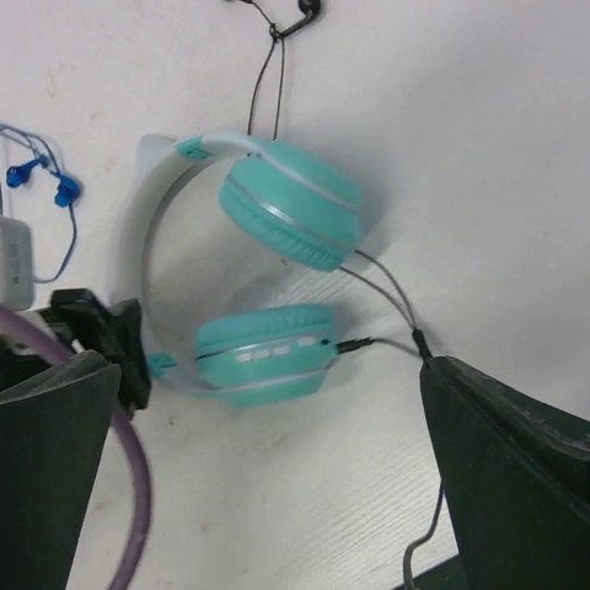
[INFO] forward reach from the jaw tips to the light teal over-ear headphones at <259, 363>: 0.082 m
